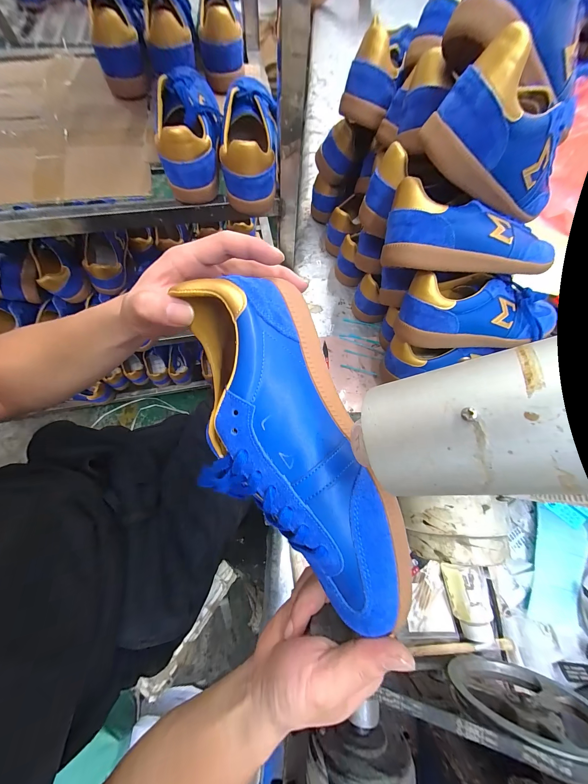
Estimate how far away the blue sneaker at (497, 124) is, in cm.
30.0
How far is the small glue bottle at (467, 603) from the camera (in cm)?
37.0
